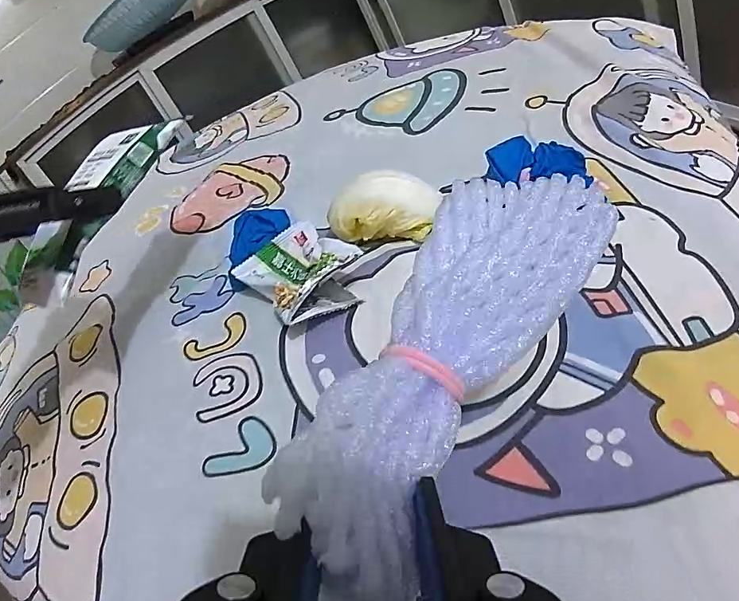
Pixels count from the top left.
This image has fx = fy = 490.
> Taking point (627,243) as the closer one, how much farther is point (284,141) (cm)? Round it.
31cm.
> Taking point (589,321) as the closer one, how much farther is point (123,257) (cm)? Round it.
29cm.
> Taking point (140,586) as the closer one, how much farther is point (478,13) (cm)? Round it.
121cm.
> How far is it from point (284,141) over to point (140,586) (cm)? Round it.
50cm.
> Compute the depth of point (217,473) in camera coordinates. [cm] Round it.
24cm.
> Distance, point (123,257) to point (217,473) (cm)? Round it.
37cm.
